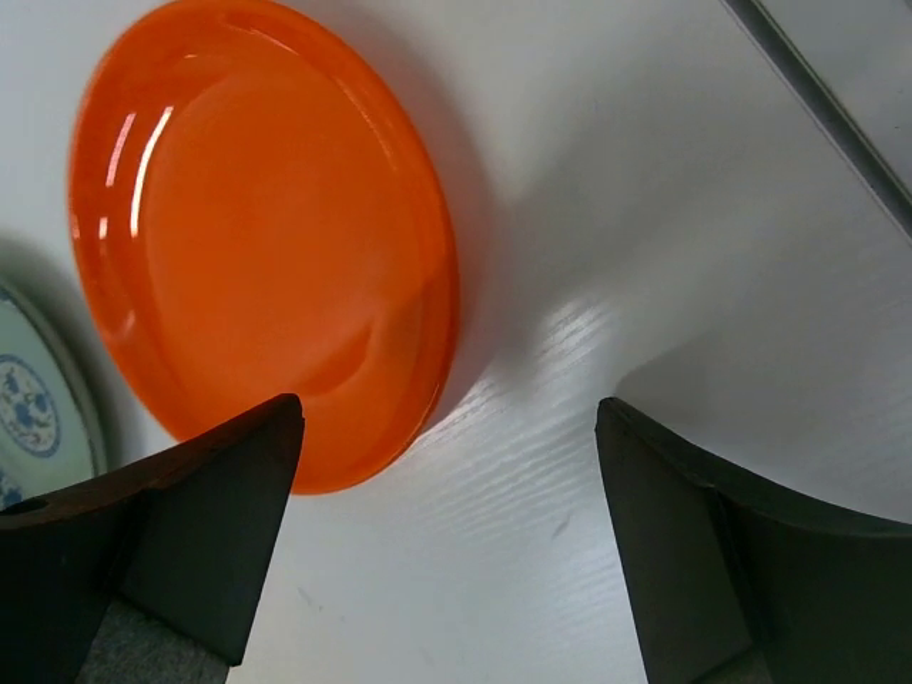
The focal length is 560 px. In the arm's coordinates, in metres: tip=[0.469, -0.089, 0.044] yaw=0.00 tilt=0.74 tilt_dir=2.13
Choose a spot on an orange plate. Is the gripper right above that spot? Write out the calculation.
Orange plate: pixel (264, 235)
Where the gripper would land: (478, 386)
Gap right in the image: about -0.070 m
Gap up in the image: about 0.042 m
Image right, in the arm's axes = (cos(yaw), sin(yaw)) = (cos(0.00), sin(0.00)) = (1.000, 0.000)
Image up, in the arm's axes = (-sin(yaw), cos(yaw)) = (0.000, 1.000)
Move = gap right * image right + gap up * image up = -0.070 * (1.000, 0.000) + 0.042 * (0.000, 1.000) = (-0.070, 0.042) m
Goal = tip + move = (0.469, -0.089) + (-0.070, 0.042) = (0.399, -0.047) m
Length of the move = sqrt((-0.070)^2 + 0.042^2) = 0.082 m
Lined up (within 0.02 m)? 0.082 >= 0.02, so no
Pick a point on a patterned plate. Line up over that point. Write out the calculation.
Patterned plate: pixel (52, 449)
Where the gripper would land: (478, 386)
Gap right in the image: about -0.226 m
Gap up in the image: about -0.068 m
Image right, in the arm's axes = (cos(yaw), sin(yaw)) = (cos(0.00), sin(0.00)) = (1.000, 0.000)
Image up, in the arm's axes = (-sin(yaw), cos(yaw)) = (0.000, 1.000)
Move = gap right * image right + gap up * image up = -0.226 * (1.000, 0.000) + (-0.068) * (0.000, 1.000) = (-0.226, -0.068) m
Goal = tip + move = (0.469, -0.089) + (-0.226, -0.068) = (0.243, -0.157) m
Length of the move = sqrt((-0.226)^2 + (-0.068)^2) = 0.236 m
Lined up to begin with (within 0.02 m)? 0.236 >= 0.02, so no
